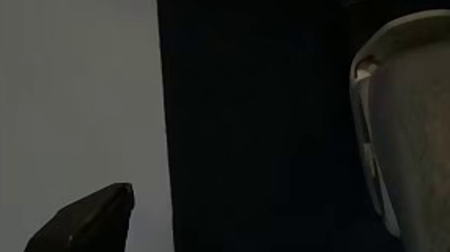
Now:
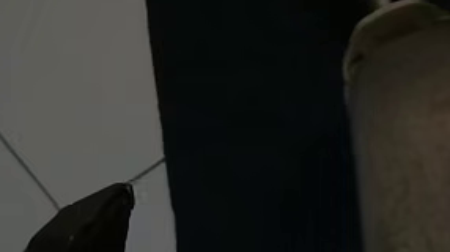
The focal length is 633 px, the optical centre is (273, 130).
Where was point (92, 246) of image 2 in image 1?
on the gripper
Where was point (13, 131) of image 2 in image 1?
out of view
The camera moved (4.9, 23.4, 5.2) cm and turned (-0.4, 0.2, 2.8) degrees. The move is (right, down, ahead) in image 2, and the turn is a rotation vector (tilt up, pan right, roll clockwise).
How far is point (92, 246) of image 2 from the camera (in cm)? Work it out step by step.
Match in image 1: it moves with the camera, so can't triangulate
Depth by eye ≈ 8.9 cm
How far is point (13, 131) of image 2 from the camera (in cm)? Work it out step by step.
Match in image 1: out of view, so can't triangulate
Depth by eye ≈ 62.7 cm
